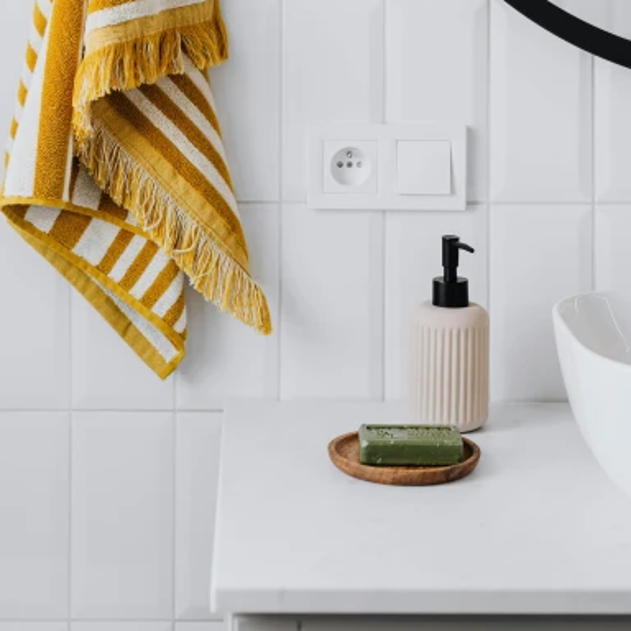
In this photo, of the wooden soap dish @ (398, 475) and the point at (110, 452), the more distant one is the point at (110, 452).
The point at (600, 306) has a depth from the camera of one hundred sixty-two centimetres.
The camera is separated from the soap dispenser @ (449, 352) by one hundred fifty-nine centimetres.
The range from the camera to the point at (191, 0) is one hundred sixty-eight centimetres.
The point at (544, 173) lies at roughly one hundred seventy-six centimetres from the camera.
